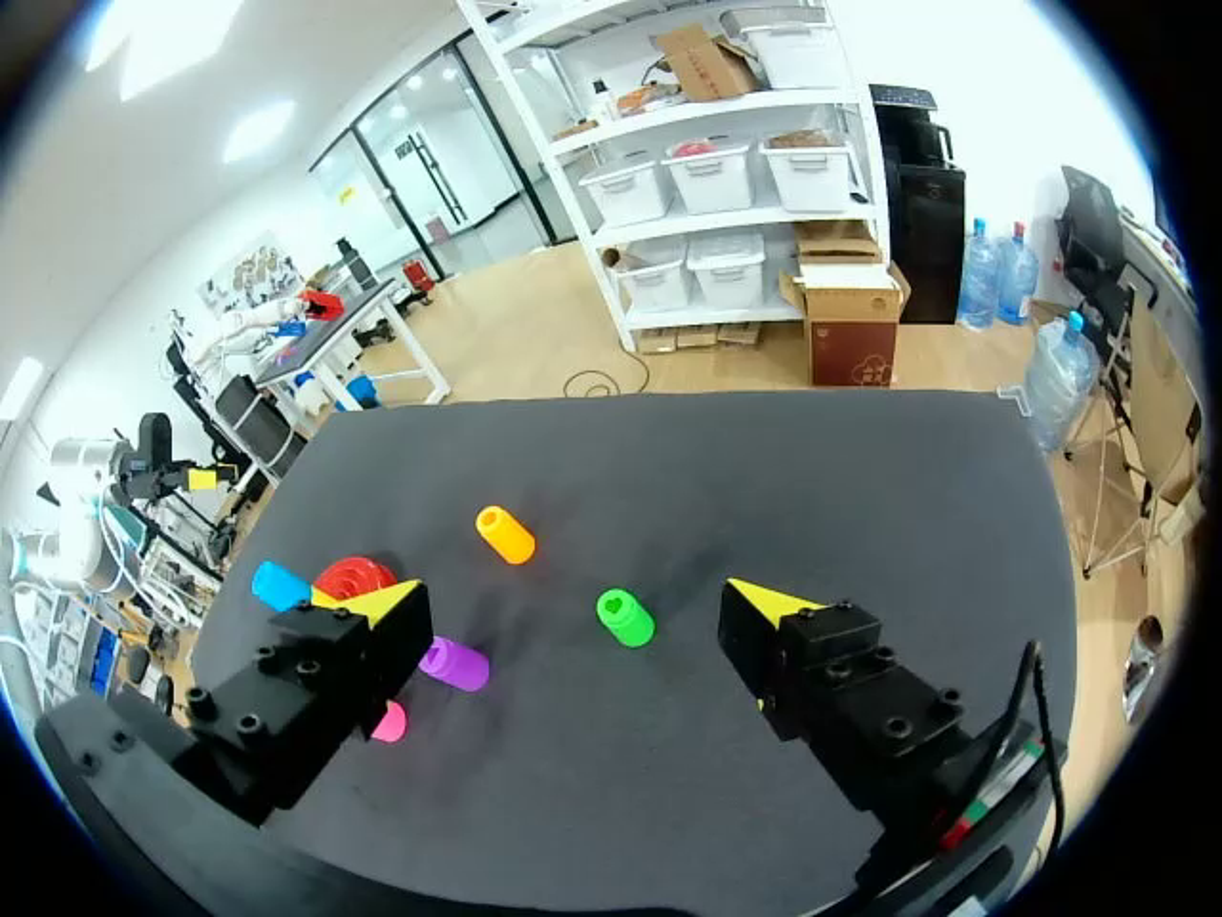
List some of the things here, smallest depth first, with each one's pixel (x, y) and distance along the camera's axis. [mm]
1. green plastic cup: [619, 610], 243 mm
2. purple plastic cup: [461, 667], 255 mm
3. orange plastic cup: [506, 535], 328 mm
4. red round object: [354, 575], 378 mm
5. white plastic storage bin: [808, 178], 951 mm
6. white plastic storage bin: [711, 174], 1111 mm
7. brown cardboard box: [850, 335], 1111 mm
8. white metal shelf: [766, 211], 1116 mm
9. brown cardboard box: [833, 241], 1136 mm
10. white plastic storage bin: [632, 188], 1295 mm
11. white plastic storage bin: [728, 268], 1384 mm
12. white plastic storage bin: [659, 281], 1571 mm
13. brown cardboard box: [694, 335], 1690 mm
14. brown cardboard box: [650, 341], 1819 mm

